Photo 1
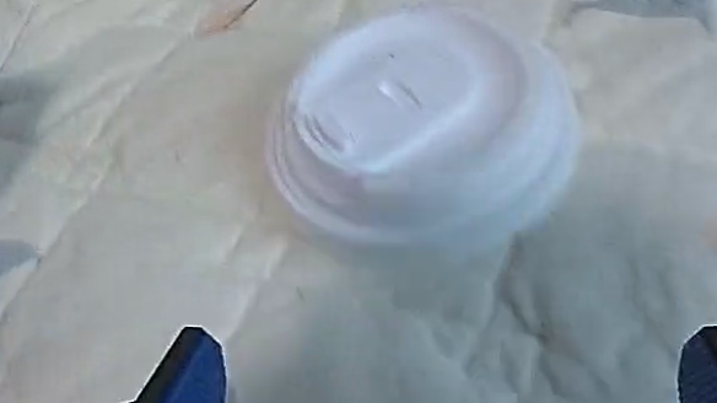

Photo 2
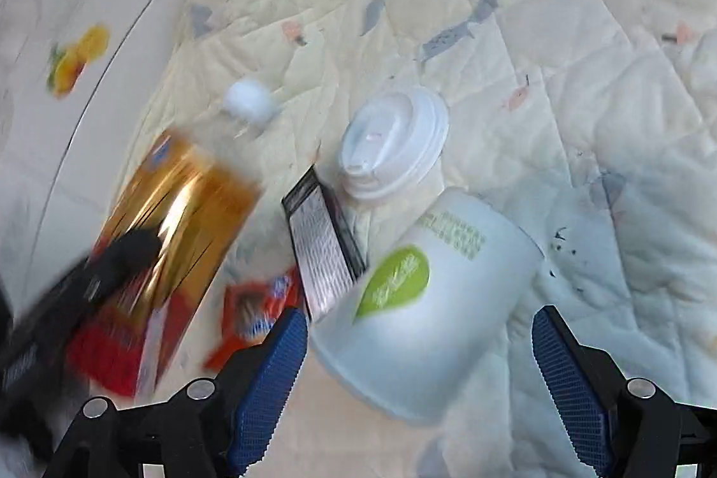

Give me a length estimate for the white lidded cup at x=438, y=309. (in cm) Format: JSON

{"estimate_cm": 8.4}

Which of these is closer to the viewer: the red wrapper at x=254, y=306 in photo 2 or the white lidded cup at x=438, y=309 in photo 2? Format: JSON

{"estimate": "white lidded cup"}

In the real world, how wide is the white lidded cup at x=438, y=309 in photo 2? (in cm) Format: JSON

{"estimate_cm": 5.6}

